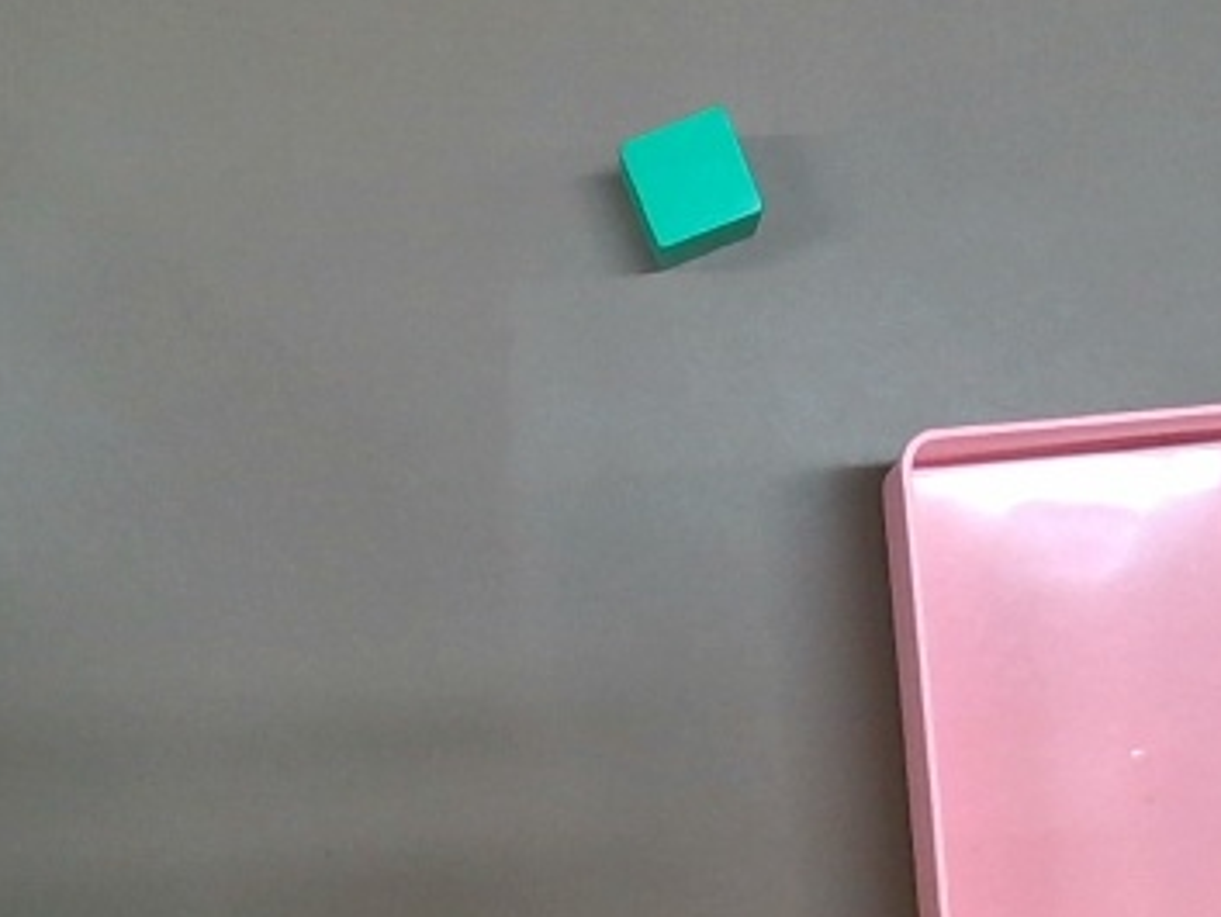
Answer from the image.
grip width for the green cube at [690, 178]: 4.9 cm.
